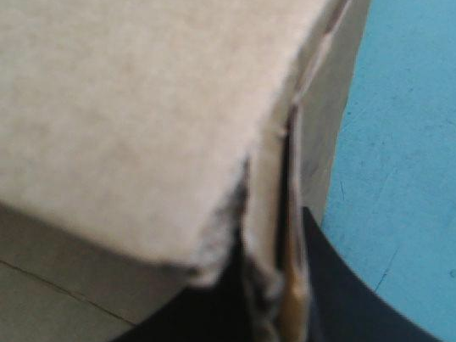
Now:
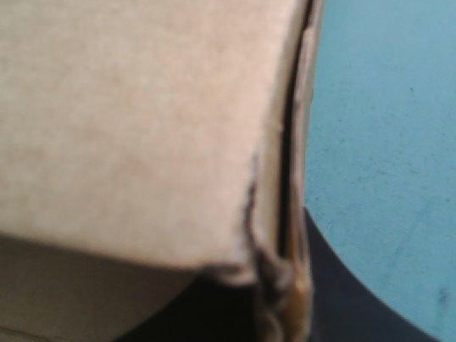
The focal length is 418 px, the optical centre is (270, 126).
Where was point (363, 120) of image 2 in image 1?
[433, 71]
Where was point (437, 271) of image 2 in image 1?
out of view
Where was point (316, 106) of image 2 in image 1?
[386, 55]
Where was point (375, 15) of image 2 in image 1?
out of view
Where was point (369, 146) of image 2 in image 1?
[437, 96]
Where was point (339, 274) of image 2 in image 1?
on the gripper
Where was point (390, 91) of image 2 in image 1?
out of view
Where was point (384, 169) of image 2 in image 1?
[452, 119]
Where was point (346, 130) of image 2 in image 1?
[415, 80]
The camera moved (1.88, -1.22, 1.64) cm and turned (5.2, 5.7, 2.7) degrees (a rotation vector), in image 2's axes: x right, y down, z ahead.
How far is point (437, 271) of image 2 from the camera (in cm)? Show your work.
In image 1: out of view, so can't triangulate
Estimated depth ≈ 24.6 cm
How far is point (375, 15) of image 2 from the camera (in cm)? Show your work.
In image 1: out of view, so can't triangulate
Estimated depth ≈ 36.1 cm
